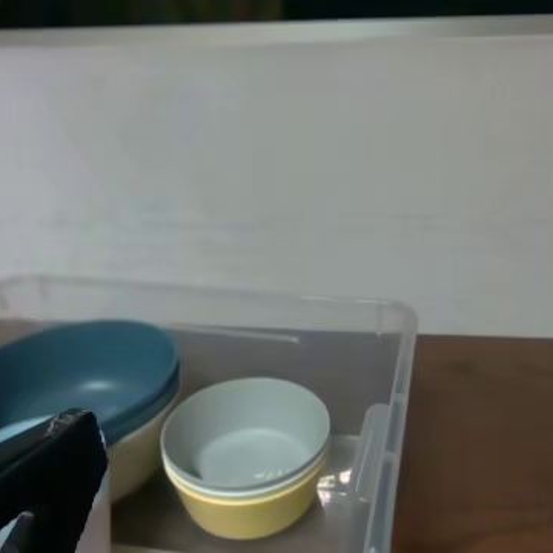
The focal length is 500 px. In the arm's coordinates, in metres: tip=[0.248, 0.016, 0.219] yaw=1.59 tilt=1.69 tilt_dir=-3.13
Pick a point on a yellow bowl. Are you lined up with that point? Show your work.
Yellow bowl: at (237, 519)
Spot straight below the gripper: below the image
Gap right in the image ≈ -0.074 m
Gap up in the image ≈ 0.176 m
Image right, in the arm's axes = (cos(yaw), sin(yaw)) = (cos(1.59), sin(1.59)) = (-0.019, 1.000)
Image up, in the arm's axes = (-sin(yaw), cos(yaw)) = (-1.000, -0.019)
Move = gap right × image right + gap up × image up = -0.074 × (-0.019, 1.000) + 0.176 × (-1.000, -0.019) = (-0.175, -0.077) m
New position = tip + move = (0.248, 0.016) + (-0.175, -0.077) = (0.073, -0.061) m
Length of the move = √((-0.175)² + (-0.077)²) = 0.191 m
Lined up (within 0.02 m)? 0.191 ≥ 0.02, so no
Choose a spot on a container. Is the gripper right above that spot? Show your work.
Container: at (329, 344)
Spot straight below the gripper: below the image
Gap right in the image ≈ -0.011 m
Gap up in the image ≈ 0.294 m
Image right, in the arm's axes = (cos(yaw), sin(yaw)) = (cos(1.59), sin(1.59)) = (-0.019, 1.000)
Image up, in the arm's axes = (-sin(yaw), cos(yaw)) = (-1.000, -0.019)
Move = gap right × image right + gap up × image up = -0.011 × (-0.019, 1.000) + 0.294 × (-1.000, -0.019) = (-0.294, -0.017) m
New position = tip + move = (0.248, 0.016) + (-0.294, -0.017) = (-0.046, -0.001) m
Length of the move = √((-0.294)² + (-0.017)²) = 0.294 m
Lined up (within 0.02 m)? 0.294 ≥ 0.02, so no
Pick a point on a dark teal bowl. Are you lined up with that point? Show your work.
Dark teal bowl: at (97, 366)
Spot straight below the gripper: below the image
Gap right in the image ≈ -0.212 m
Gap up in the image ≈ 0.301 m
Image right, in the arm's axes = (cos(yaw), sin(yaw)) = (cos(1.59), sin(1.59)) = (-0.019, 1.000)
Image up, in the arm's axes = (-sin(yaw), cos(yaw)) = (-1.000, -0.019)
Move = gap right × image right + gap up × image up = -0.212 × (-0.019, 1.000) + 0.301 × (-1.000, -0.019) = (-0.297, -0.218) m
New position = tip + move = (0.248, 0.016) + (-0.297, -0.218) = (-0.049, -0.202) m
Length of the move = √((-0.297)² + (-0.218)²) = 0.368 m
Lined up (within 0.02 m)? 0.368 ≥ 0.02, so no
